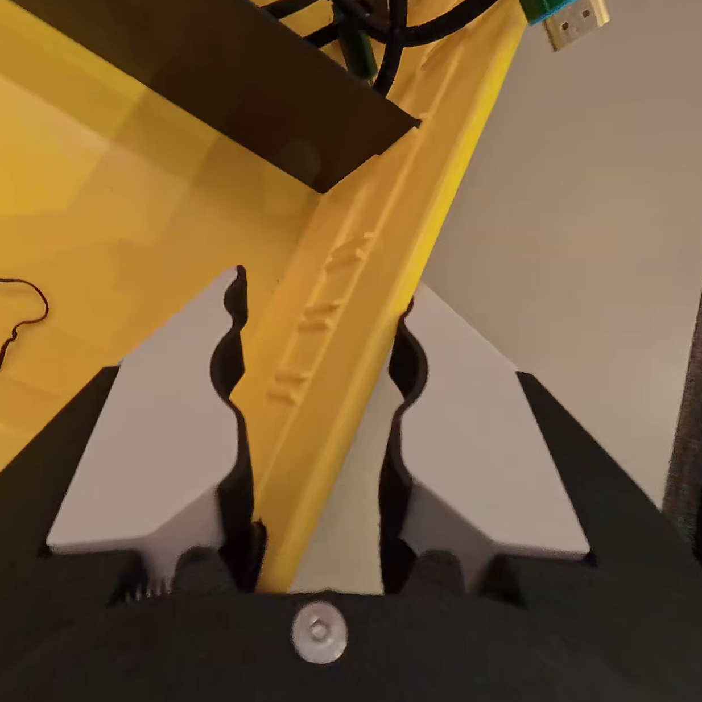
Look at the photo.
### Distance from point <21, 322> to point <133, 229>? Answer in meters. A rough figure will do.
0.05 m.

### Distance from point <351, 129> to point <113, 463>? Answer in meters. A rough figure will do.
0.14 m.

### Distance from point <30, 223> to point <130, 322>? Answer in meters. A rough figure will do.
0.05 m.

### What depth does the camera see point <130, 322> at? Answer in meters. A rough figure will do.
0.18 m.

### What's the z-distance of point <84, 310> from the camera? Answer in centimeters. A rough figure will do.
17 cm.

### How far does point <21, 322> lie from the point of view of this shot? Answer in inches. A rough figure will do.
6 in.

